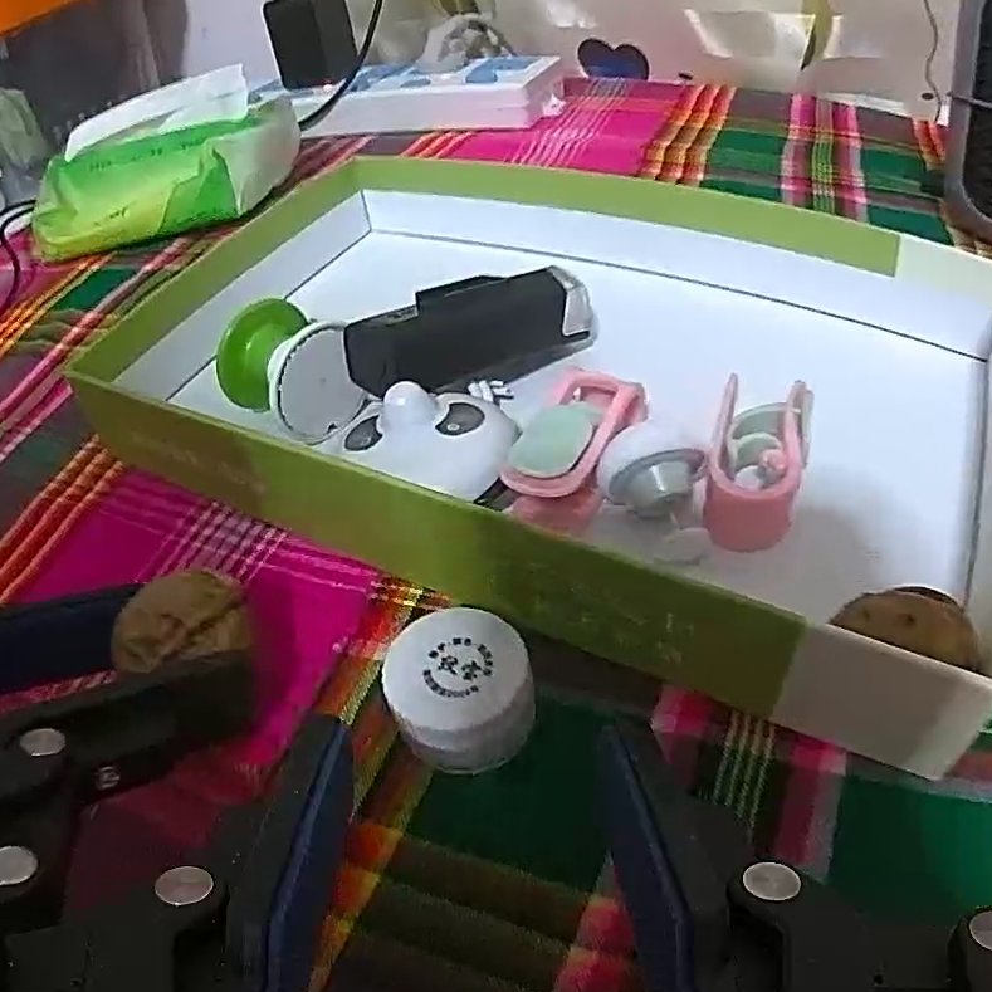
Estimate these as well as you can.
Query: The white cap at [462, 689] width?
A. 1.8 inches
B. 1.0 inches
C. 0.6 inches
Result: B. 1.0 inches
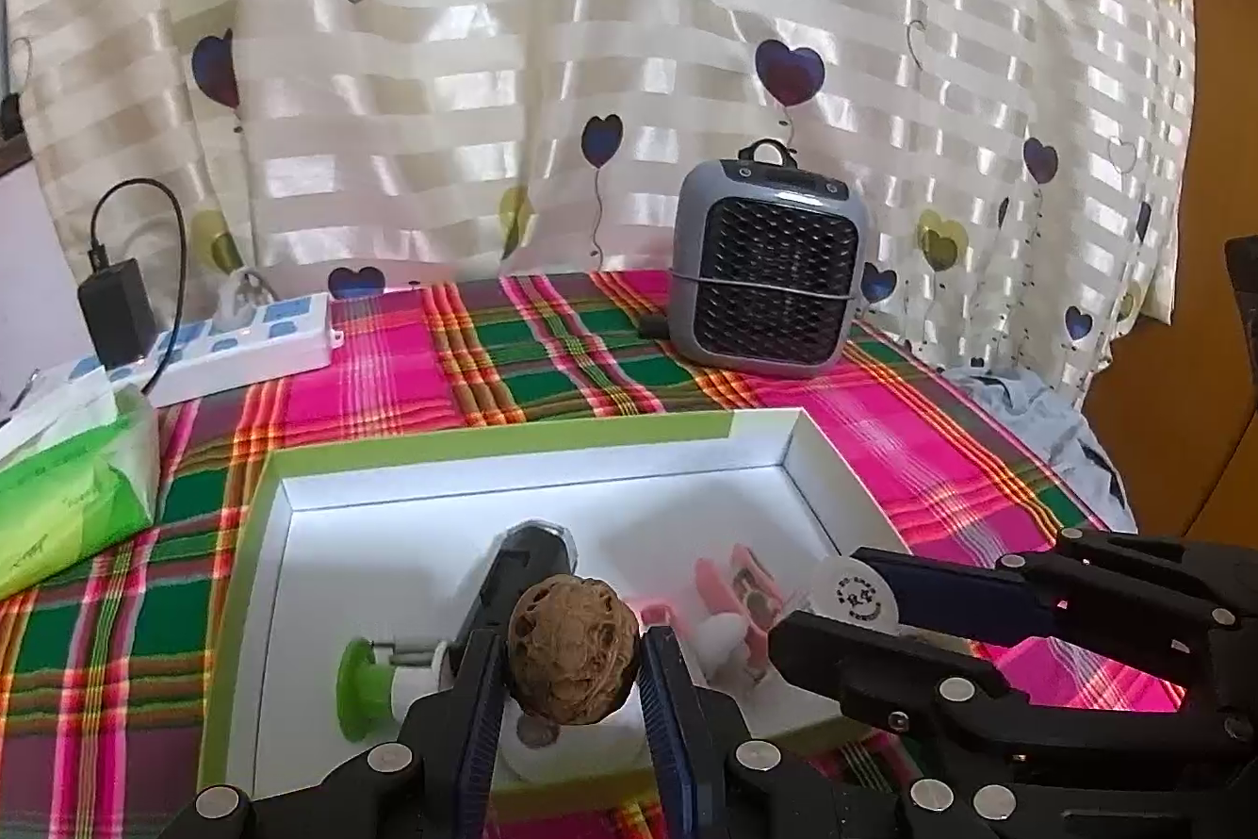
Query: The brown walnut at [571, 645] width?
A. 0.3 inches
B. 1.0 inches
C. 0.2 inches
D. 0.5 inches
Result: B. 1.0 inches
